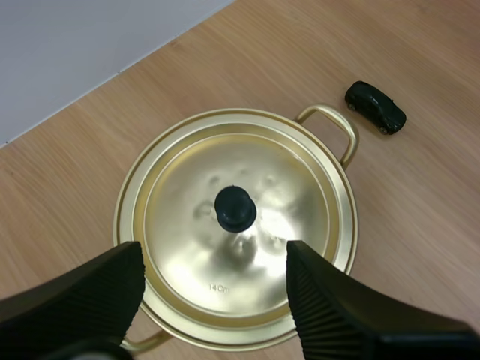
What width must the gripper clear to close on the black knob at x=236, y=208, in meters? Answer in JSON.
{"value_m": 0.025}
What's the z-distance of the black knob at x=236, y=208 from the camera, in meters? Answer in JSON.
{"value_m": 0.180}
